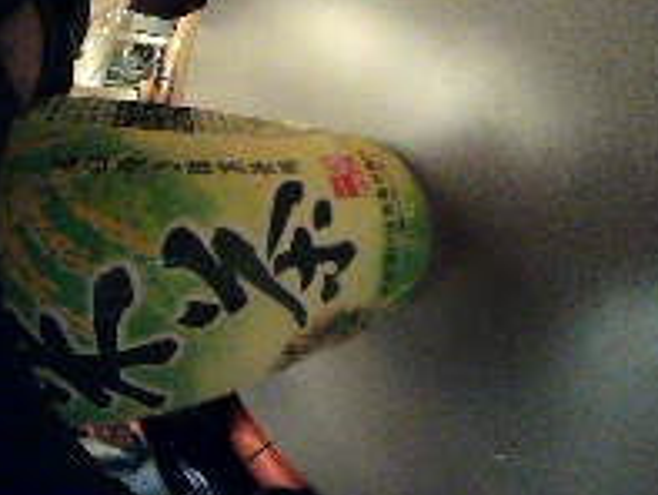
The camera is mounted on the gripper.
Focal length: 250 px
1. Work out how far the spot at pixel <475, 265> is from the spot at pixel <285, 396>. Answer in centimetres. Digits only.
16.9
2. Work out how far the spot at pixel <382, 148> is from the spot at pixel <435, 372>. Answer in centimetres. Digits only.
8.0
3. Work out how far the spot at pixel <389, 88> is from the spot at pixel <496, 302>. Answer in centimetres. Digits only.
8.0
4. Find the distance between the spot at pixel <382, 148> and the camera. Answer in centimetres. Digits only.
7.3
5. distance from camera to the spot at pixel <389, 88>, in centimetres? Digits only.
7.6
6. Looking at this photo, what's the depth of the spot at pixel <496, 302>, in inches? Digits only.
2.5
